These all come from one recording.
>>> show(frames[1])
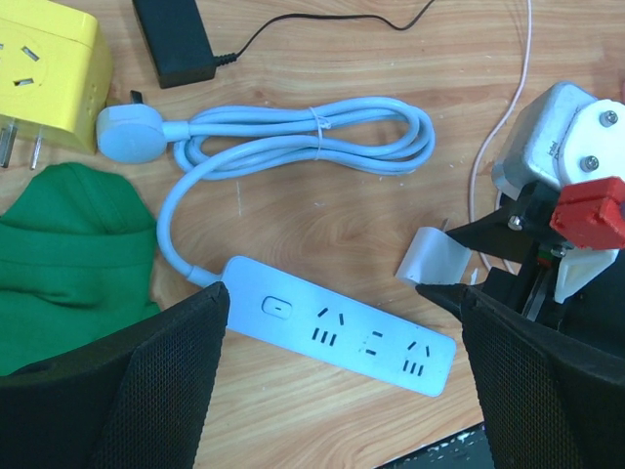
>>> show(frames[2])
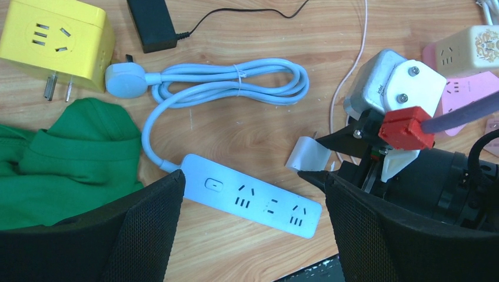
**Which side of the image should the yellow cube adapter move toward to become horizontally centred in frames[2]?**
right

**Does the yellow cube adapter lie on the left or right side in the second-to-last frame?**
left

